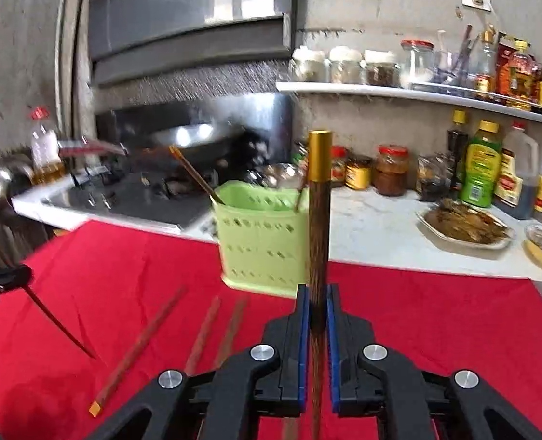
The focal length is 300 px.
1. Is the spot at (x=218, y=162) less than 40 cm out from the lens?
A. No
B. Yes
A. No
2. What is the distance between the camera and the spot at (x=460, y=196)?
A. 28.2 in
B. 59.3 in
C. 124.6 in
A. 28.2 in
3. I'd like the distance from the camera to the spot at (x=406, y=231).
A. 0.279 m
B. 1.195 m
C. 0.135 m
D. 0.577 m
D. 0.577 m
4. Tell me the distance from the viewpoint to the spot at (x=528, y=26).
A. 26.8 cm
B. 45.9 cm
B. 45.9 cm
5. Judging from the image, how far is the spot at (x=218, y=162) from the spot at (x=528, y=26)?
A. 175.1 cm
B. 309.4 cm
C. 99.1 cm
C. 99.1 cm
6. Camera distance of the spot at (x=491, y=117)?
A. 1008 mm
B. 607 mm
B. 607 mm
